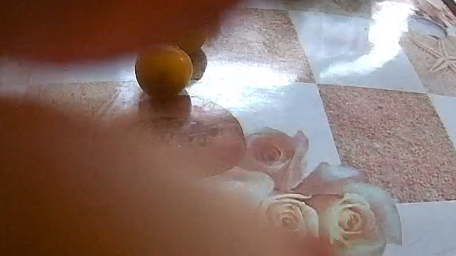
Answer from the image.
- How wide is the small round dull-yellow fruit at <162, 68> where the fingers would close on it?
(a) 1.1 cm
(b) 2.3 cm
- b
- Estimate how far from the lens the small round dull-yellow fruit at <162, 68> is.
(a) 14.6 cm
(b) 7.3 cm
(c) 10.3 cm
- a
